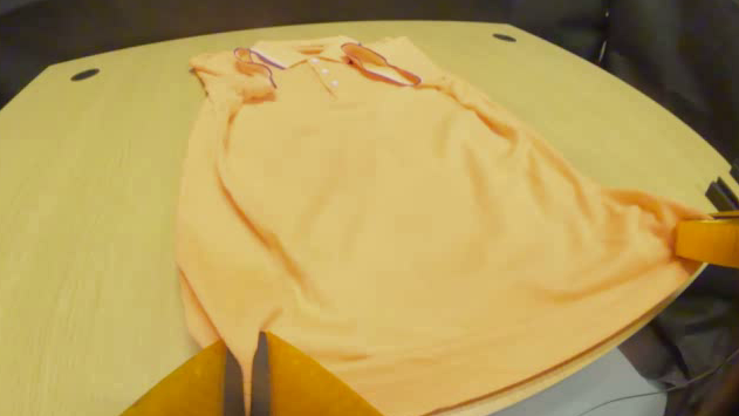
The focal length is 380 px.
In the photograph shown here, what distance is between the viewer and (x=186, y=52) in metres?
0.529

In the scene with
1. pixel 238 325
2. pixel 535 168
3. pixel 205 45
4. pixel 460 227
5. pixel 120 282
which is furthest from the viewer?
pixel 205 45

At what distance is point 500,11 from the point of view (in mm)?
713

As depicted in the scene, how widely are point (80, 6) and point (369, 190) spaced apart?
2.345 feet

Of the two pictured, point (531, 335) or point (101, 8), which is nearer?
point (531, 335)

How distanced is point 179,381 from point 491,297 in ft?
0.579

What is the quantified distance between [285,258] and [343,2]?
2.147 feet

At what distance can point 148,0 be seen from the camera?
51.8 centimetres

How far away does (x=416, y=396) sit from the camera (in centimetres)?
16.6

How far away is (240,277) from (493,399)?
0.167 metres

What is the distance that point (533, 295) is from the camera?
21.6 cm

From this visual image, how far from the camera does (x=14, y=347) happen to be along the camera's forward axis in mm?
144

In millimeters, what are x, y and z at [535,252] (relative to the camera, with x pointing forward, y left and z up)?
(240, -117, -35)

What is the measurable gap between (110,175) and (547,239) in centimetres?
37.0

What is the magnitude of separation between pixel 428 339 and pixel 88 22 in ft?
2.670

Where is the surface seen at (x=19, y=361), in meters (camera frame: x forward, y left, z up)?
(0.138, 0.202, -0.122)

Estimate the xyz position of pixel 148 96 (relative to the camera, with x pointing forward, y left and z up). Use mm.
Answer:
(401, 279, 165)

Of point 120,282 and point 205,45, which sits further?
point 205,45

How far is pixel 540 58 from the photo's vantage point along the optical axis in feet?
1.951

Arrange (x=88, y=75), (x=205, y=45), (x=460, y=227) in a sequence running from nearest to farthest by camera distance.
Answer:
1. (x=460, y=227)
2. (x=88, y=75)
3. (x=205, y=45)

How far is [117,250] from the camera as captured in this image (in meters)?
0.222

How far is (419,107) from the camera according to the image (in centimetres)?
38.4

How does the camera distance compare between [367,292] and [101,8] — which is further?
[101,8]
